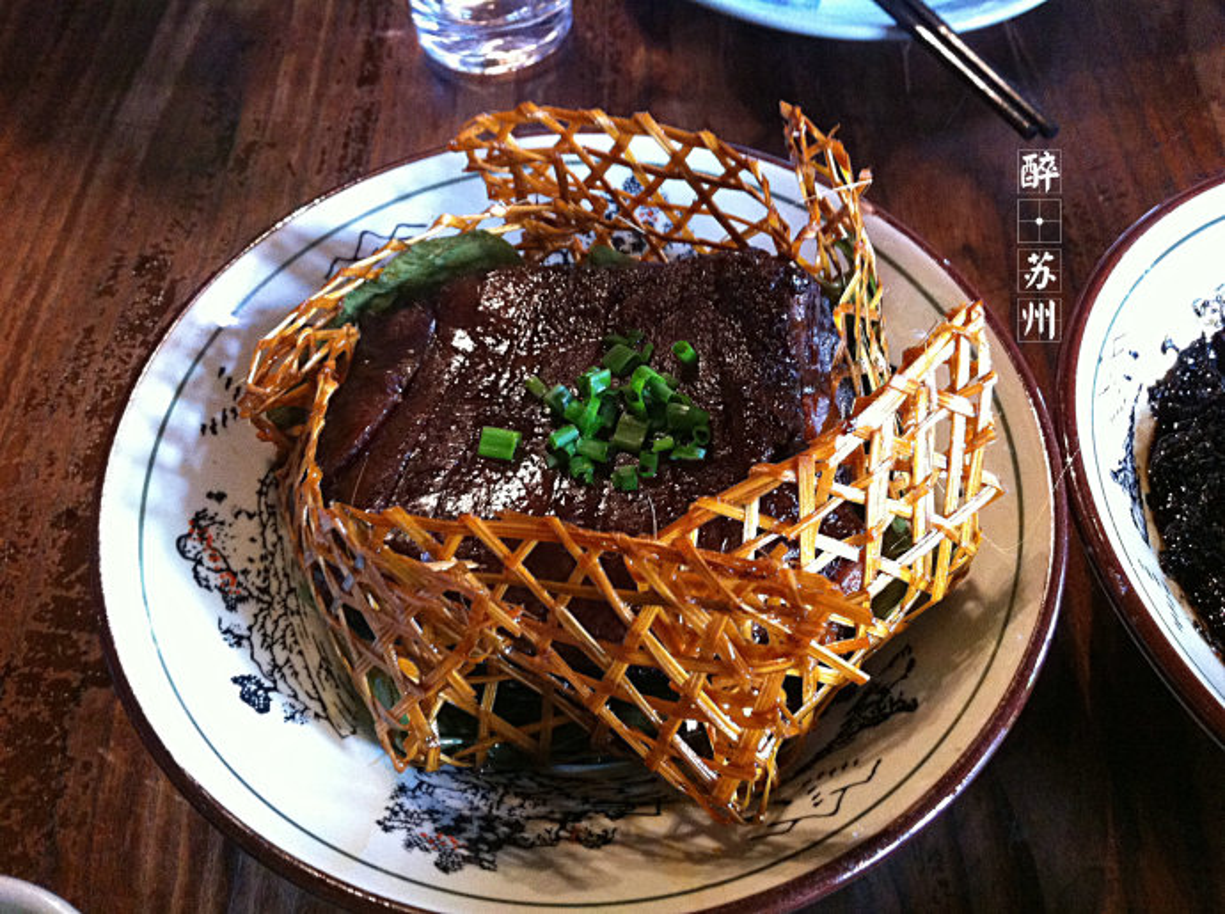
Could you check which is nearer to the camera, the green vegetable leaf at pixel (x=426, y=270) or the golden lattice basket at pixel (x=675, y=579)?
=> the golden lattice basket
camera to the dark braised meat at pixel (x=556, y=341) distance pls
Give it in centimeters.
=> It's about 39.6 cm away.
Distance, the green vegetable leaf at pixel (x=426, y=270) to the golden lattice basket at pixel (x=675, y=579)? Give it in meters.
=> It's about 0.142 m.
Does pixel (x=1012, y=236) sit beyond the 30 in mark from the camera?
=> no
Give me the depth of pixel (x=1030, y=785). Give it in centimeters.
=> 38.4 cm from the camera.
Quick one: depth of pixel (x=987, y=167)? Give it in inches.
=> I'd say 19.8 in.
